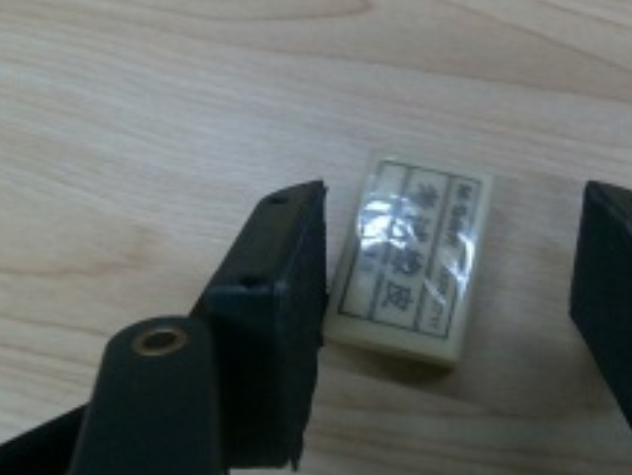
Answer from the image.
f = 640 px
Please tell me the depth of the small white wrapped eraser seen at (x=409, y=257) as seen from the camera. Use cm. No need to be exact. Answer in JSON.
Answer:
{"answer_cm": 10}
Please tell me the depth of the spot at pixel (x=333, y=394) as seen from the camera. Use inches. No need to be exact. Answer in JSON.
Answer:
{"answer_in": 4}
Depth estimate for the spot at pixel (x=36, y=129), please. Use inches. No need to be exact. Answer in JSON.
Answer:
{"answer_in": 5}
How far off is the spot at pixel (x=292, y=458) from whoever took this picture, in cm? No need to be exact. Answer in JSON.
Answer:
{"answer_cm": 8}
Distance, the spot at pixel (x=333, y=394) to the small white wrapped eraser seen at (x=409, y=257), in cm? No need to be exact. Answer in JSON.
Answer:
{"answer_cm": 3}
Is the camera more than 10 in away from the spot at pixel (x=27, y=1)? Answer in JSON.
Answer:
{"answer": false}
